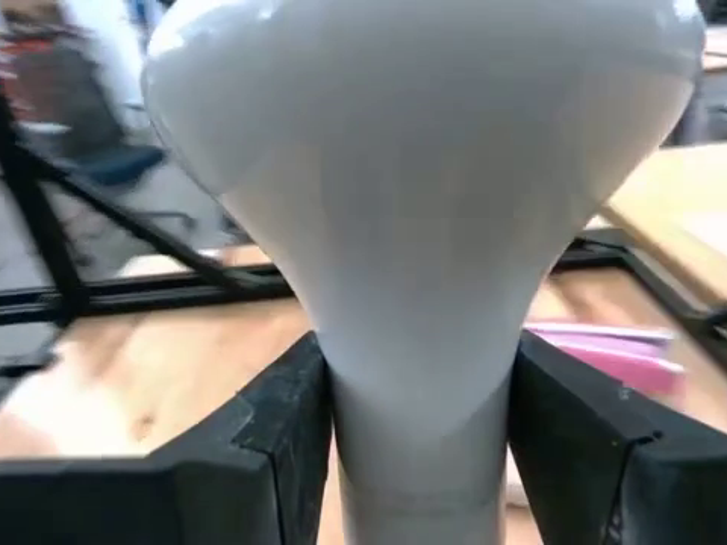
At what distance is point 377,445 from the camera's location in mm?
84

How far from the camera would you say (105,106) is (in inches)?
115.39

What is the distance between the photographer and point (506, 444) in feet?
0.31

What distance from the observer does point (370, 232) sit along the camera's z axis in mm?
65

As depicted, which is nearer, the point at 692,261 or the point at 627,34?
the point at 627,34

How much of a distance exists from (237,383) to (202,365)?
5.9cm

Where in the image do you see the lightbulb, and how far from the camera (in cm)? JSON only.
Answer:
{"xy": [423, 180], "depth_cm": 6.0}

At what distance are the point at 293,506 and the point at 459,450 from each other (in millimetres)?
30

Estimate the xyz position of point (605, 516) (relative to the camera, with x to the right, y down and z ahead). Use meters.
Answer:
(0.032, 0.032, 0.064)

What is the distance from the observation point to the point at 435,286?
70mm

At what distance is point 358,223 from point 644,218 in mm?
802

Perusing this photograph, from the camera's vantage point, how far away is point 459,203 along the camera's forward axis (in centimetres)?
6.2

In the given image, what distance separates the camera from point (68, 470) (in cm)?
3.4

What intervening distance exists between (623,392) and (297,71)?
0.208 ft

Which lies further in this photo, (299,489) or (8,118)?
(8,118)

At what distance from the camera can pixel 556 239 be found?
0.07 m

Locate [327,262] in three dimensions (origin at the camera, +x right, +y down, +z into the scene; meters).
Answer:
(-0.005, -0.001, 0.071)

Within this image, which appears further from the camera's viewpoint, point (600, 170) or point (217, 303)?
point (217, 303)
